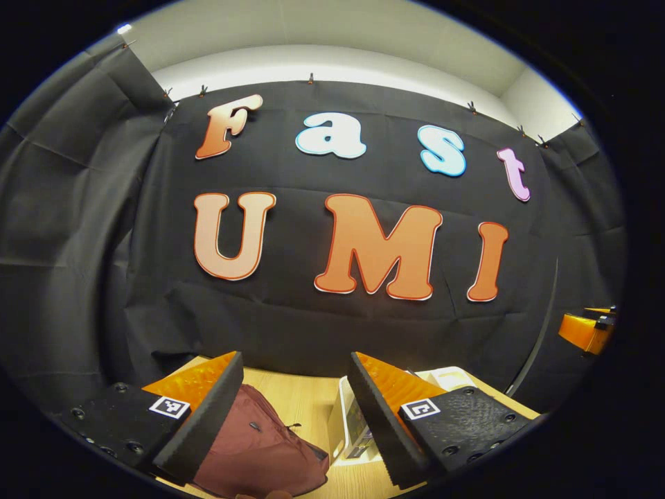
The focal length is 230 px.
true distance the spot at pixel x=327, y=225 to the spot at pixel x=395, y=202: 9 inches
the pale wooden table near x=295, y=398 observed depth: 21 inches
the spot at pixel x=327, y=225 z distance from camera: 25 inches
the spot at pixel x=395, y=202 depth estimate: 25 inches
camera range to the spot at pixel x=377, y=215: 25 inches
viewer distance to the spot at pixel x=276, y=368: 26 inches
